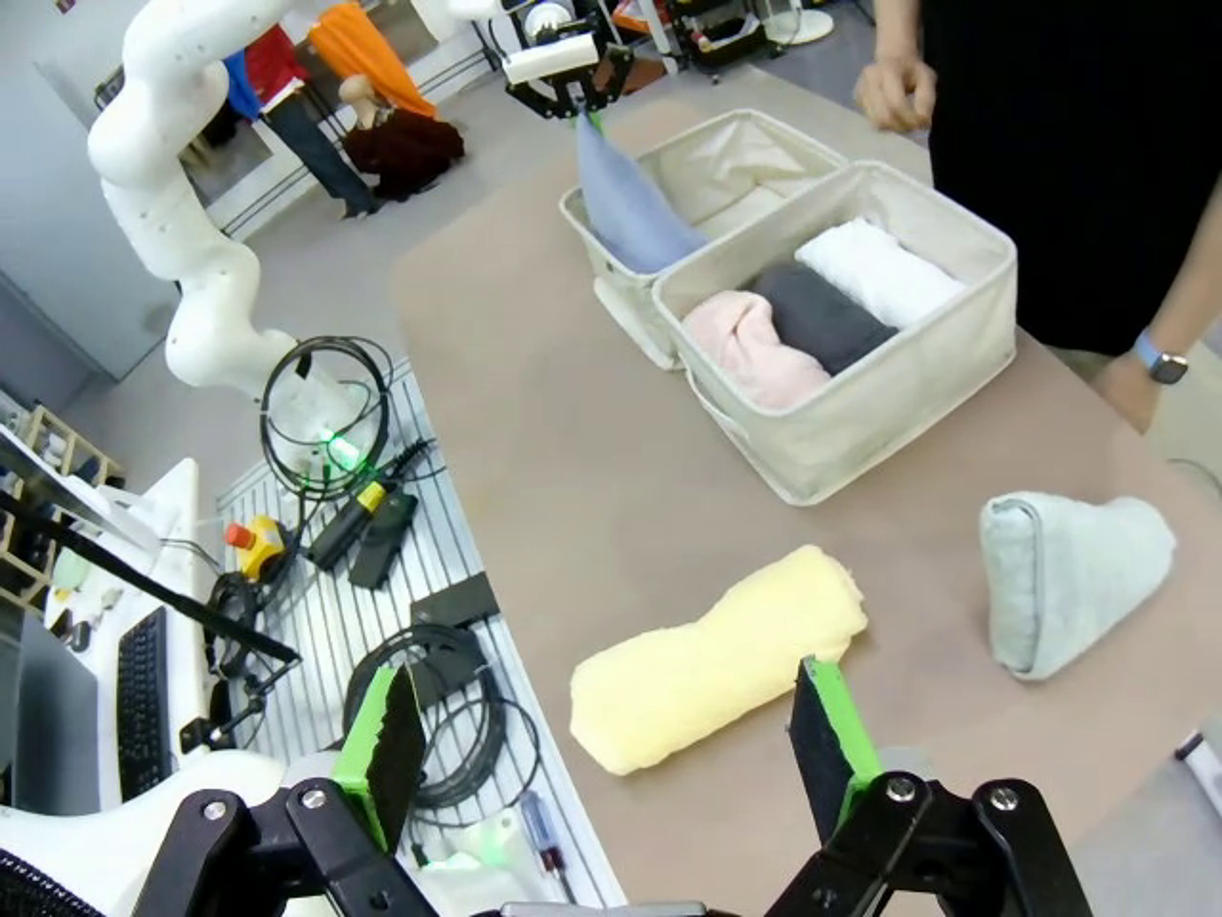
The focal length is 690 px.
The yellow rolled towel — depth, in inches? Number only. 19.2
how big is the yellow rolled towel lengthwise
(Unit: inches) Number only. 9.5
Can I get the width of the yellow rolled towel, in inches? Number only. 3.2
